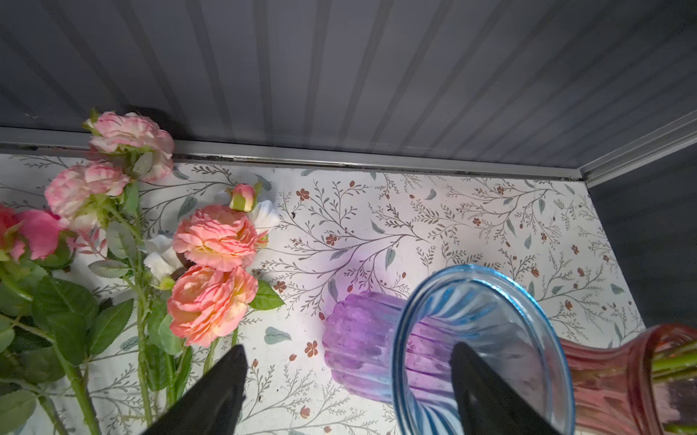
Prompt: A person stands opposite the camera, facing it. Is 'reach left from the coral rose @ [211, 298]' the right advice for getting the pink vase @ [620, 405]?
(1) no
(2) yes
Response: 2

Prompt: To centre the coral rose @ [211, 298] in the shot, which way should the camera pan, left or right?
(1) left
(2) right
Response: 1

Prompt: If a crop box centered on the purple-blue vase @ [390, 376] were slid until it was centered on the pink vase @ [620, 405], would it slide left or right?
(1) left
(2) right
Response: 2

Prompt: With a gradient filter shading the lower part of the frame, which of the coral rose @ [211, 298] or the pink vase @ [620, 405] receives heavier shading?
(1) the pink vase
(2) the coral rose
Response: 1

